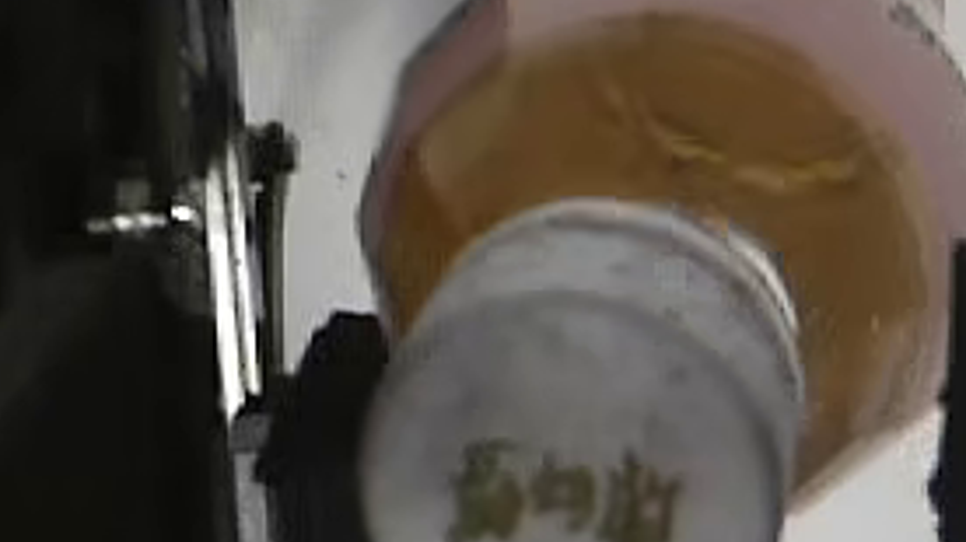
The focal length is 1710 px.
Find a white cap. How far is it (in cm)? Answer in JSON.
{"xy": [586, 407], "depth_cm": 11.5}
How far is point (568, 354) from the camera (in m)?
0.116
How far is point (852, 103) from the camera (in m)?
0.156
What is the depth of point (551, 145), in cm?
15.8
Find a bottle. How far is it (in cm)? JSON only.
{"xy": [680, 180], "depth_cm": 15.3}
